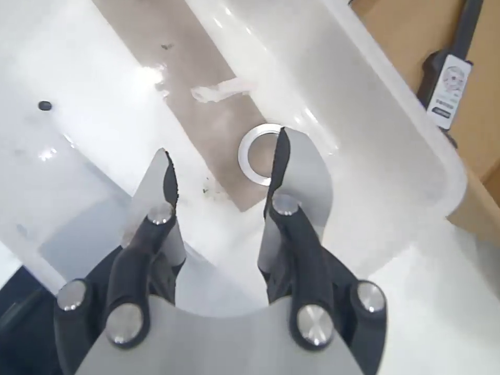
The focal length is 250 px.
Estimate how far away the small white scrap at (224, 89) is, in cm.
19.8
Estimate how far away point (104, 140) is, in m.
0.206
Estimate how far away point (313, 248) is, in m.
0.072
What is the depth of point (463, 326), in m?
0.242
